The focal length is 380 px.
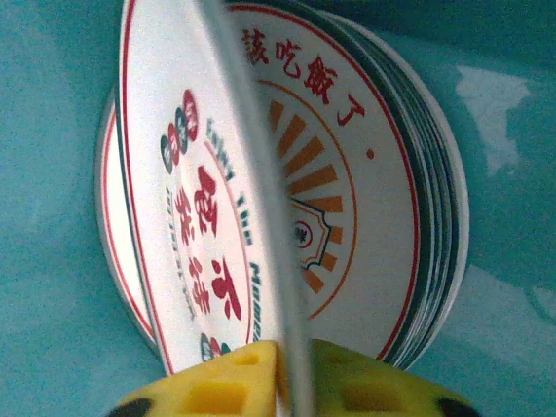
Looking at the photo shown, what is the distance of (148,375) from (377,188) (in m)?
0.149

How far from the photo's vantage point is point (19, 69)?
0.532 ft

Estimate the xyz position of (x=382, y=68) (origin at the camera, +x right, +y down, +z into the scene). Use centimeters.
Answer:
(3.8, -5.0, 13.6)

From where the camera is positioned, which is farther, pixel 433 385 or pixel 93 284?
pixel 93 284

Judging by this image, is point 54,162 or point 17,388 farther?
point 54,162

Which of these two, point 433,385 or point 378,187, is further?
point 378,187

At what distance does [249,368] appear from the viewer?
7.4cm

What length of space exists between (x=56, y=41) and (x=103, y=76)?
0.025 meters

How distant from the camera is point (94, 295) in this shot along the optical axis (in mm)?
215

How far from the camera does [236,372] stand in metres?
0.072

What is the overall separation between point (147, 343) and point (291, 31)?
6.84 inches

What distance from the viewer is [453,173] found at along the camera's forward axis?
140 mm

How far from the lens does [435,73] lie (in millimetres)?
146

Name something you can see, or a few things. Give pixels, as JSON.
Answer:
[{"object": "held plate", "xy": [212, 218]}]

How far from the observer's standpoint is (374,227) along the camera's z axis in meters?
0.141

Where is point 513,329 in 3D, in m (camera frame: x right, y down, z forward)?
(0.092, 0.047, 0.142)

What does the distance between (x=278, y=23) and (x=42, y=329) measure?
0.180m

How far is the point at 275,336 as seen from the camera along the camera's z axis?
0.085 meters
